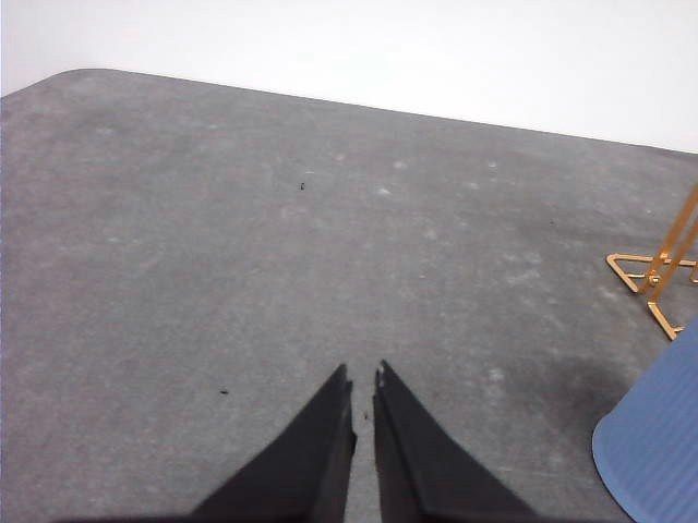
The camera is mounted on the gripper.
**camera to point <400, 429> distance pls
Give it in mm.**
Roughly 93 mm from the viewpoint.

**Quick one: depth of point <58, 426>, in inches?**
Roughly 8.8 in from the viewpoint.

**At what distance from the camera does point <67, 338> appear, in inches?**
Roughly 10.5 in.

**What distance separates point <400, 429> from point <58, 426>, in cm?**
roughly 19.9 cm

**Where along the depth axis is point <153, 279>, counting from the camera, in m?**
About 0.319 m.

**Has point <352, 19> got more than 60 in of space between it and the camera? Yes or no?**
No

